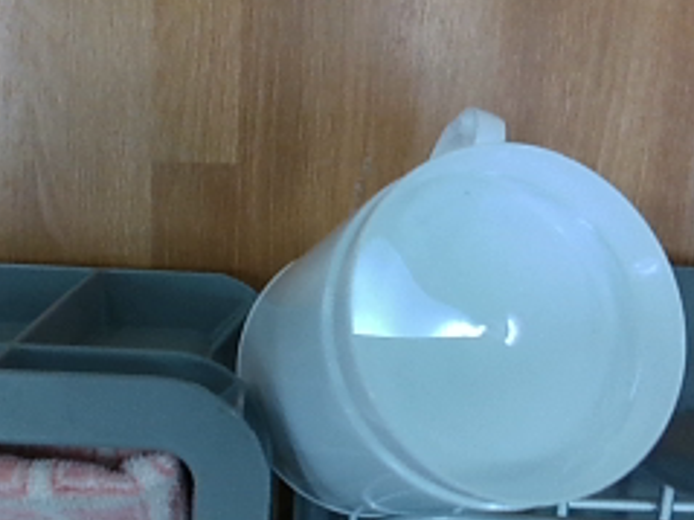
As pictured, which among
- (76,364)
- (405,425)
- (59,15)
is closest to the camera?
(405,425)

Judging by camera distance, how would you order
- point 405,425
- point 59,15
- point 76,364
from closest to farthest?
point 405,425 < point 76,364 < point 59,15

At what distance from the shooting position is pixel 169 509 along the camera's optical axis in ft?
0.627

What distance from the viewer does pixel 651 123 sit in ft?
0.946

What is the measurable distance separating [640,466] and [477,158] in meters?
0.078

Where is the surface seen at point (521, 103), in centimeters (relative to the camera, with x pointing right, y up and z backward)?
(5.5, 5.0, -28.5)

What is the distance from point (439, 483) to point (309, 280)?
4.9cm

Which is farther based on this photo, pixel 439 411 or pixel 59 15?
pixel 59 15

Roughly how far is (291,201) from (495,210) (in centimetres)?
13.2

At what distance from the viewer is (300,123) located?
28.3 cm

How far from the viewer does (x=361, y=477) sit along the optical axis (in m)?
0.175

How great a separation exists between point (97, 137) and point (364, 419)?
0.167m

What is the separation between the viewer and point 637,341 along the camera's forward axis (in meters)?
0.164

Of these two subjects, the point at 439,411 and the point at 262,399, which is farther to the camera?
the point at 262,399

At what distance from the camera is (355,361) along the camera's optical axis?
0.487ft

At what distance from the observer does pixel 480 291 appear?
0.163 m

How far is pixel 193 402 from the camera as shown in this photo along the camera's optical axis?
0.177m

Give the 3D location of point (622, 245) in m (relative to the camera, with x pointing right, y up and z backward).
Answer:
(0.051, 0.003, -0.167)

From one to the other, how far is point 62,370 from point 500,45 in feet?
0.554

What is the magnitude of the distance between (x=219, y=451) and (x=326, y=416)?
2.9 centimetres

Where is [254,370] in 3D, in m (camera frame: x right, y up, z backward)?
(-0.021, -0.025, -0.203)

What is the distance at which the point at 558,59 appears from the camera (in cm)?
28.3
